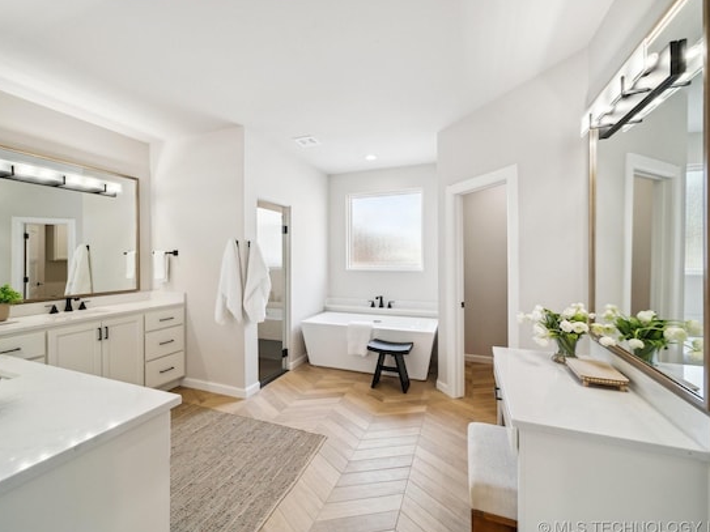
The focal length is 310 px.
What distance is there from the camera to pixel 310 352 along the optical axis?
12.6ft

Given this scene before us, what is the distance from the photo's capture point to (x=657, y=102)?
1.15 meters

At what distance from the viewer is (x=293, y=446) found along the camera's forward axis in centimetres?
222

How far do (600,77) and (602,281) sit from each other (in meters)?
1.09

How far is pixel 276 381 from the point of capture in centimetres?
339

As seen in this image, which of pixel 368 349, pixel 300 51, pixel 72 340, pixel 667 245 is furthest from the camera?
pixel 368 349

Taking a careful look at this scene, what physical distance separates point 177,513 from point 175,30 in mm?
2604

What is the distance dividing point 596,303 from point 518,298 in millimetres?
560

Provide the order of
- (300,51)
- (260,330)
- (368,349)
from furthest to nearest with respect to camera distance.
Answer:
1. (260,330)
2. (368,349)
3. (300,51)

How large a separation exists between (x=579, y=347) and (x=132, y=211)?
13.2ft

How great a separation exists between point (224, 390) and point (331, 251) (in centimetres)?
234

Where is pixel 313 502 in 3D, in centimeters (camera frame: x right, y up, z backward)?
(-23, -132, -171)

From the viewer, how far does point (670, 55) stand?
103 centimetres

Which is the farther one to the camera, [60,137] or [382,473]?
[60,137]

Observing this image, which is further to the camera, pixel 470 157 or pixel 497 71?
pixel 470 157

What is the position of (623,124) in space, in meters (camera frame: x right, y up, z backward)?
(1.23, 0.65, -1.38)

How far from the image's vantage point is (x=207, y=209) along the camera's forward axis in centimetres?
309

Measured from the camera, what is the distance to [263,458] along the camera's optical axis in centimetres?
209

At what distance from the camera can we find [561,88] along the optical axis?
1.94 metres

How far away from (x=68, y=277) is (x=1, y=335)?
782 mm

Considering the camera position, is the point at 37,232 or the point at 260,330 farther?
the point at 260,330

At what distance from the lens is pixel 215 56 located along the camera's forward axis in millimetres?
1919

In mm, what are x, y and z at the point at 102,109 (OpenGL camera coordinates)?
(-2155, 1342, -2636)
